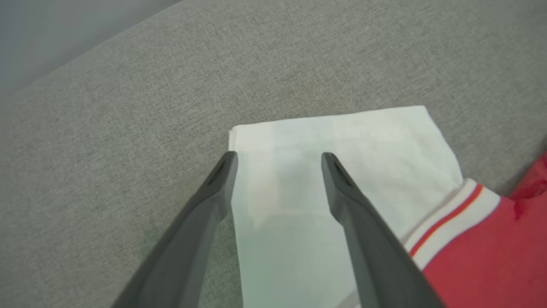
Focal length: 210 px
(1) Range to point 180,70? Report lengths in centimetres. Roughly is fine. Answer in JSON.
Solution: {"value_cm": 14}
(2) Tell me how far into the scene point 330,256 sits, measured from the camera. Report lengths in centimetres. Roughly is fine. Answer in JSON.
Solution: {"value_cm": 12}
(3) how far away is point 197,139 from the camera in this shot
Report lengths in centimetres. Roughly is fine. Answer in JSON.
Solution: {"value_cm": 13}
